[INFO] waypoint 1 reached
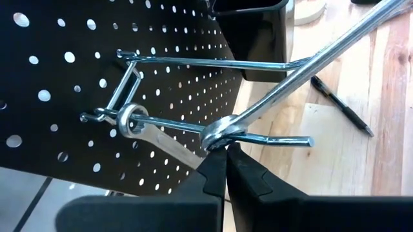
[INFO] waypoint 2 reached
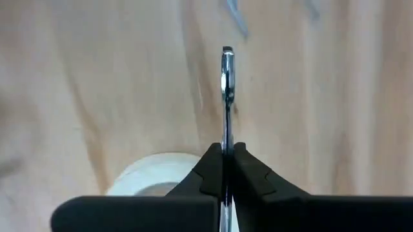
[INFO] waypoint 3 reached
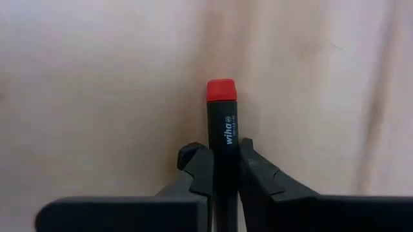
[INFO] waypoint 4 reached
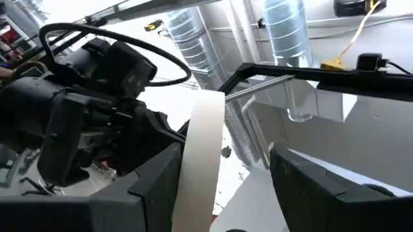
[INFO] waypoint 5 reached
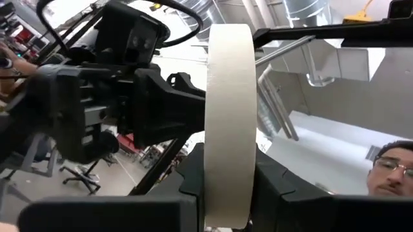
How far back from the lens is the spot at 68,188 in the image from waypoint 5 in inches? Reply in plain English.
From where the picture was taken, the spot at 68,188 in the image from waypoint 5 is about 116.1 inches away.
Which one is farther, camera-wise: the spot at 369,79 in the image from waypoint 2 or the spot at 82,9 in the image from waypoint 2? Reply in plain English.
When the spot at 369,79 in the image from waypoint 2 and the spot at 82,9 in the image from waypoint 2 are compared by camera distance, the farther is the spot at 369,79 in the image from waypoint 2.
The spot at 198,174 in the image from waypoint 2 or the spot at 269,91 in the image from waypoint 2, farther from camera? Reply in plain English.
Between the spot at 198,174 in the image from waypoint 2 and the spot at 269,91 in the image from waypoint 2, the one lying at greater depth is the spot at 269,91 in the image from waypoint 2.
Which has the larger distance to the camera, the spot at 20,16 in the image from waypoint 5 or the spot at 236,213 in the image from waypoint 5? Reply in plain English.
As for the spot at 20,16 in the image from waypoint 5 and the spot at 236,213 in the image from waypoint 5, the farther away is the spot at 20,16 in the image from waypoint 5.
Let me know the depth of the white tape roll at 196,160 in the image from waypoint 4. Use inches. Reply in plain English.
The estimated depth of the white tape roll at 196,160 in the image from waypoint 4 from the camera is 4.1 inches.
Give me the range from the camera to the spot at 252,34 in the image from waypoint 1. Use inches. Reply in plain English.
From the lens, the spot at 252,34 in the image from waypoint 1 is about 9.1 inches away.
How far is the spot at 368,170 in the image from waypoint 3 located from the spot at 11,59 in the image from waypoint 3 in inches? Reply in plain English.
distance from the spot at 368,170 in the image from waypoint 3 to the spot at 11,59 in the image from waypoint 3 is roughly 5.7 inches
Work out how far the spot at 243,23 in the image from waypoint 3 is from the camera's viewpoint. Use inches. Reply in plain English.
Relative to the camera, the spot at 243,23 in the image from waypoint 3 sits at a depth of 3.1 inches.
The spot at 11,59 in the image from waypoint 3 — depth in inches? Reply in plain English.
The spot at 11,59 in the image from waypoint 3 lies at roughly 2.5 inches from the camera.
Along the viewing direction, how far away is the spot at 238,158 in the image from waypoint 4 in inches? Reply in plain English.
From where the picture was taken, the spot at 238,158 in the image from waypoint 4 is about 150.5 inches away.
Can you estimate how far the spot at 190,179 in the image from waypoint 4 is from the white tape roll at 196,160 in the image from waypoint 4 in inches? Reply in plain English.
The real-world distance between the white tape roll at 196,160 in the image from waypoint 4 and the spot at 190,179 in the image from waypoint 4 is approximately 0.4 inches.
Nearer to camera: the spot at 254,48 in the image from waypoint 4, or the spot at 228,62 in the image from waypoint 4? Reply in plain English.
Between the spot at 254,48 in the image from waypoint 4 and the spot at 228,62 in the image from waypoint 4, the one more in the foreground is the spot at 254,48 in the image from waypoint 4.
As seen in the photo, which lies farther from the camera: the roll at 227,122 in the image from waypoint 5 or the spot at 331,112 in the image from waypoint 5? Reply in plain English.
Given the roll at 227,122 in the image from waypoint 5 and the spot at 331,112 in the image from waypoint 5, the farther one from the lens is the spot at 331,112 in the image from waypoint 5.
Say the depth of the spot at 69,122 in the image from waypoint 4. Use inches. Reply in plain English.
The distance from the camera to the spot at 69,122 in the image from waypoint 4 is 5.4 inches.
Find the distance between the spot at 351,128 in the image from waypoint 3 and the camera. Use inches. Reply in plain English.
Relative to the camera, the spot at 351,128 in the image from waypoint 3 sits at a depth of 3.6 inches.
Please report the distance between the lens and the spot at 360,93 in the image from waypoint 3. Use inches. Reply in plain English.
Relative to the camera, the spot at 360,93 in the image from waypoint 3 sits at a depth of 3.6 inches.
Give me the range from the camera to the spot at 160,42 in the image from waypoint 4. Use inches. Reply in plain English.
Judging by eye, the spot at 160,42 in the image from waypoint 4 is 133.1 inches from the camera.
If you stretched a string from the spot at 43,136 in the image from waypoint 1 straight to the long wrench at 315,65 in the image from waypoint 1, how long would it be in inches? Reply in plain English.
The spot at 43,136 in the image from waypoint 1 and the long wrench at 315,65 in the image from waypoint 1 sit about 6.4 inches from each other.
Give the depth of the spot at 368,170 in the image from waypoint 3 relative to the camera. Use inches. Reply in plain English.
The photo places the spot at 368,170 in the image from waypoint 3 at a depth of 3.8 inches.
